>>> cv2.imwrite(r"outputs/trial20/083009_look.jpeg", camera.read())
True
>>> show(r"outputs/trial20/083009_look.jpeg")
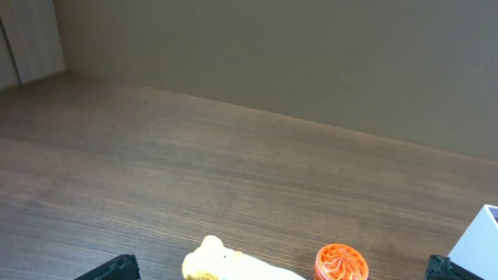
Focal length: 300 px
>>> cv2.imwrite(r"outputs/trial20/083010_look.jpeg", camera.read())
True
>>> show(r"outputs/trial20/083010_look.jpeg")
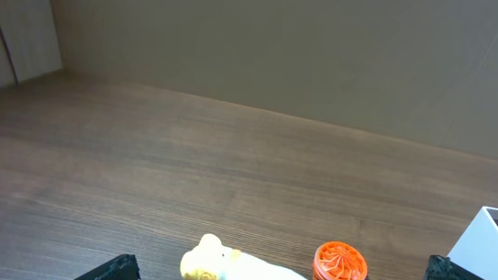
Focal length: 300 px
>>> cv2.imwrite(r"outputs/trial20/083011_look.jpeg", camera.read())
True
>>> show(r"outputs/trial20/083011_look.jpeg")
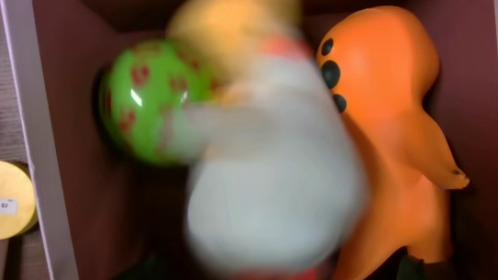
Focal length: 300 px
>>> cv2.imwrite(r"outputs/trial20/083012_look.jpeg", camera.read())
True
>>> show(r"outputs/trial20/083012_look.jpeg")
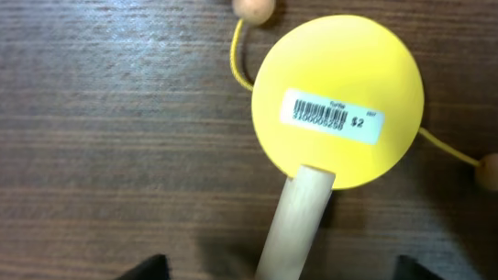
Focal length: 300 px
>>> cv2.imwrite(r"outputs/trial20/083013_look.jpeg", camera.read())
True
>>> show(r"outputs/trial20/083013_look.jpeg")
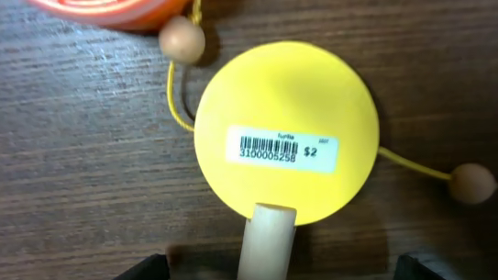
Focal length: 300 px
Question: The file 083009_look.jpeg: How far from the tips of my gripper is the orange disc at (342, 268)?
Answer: The straight-line distance between the gripper tips and the orange disc at (342, 268) is 8.3 inches.

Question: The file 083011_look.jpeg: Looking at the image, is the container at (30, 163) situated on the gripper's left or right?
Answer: Compared with the jaws, the container at (30, 163) is off to the left.

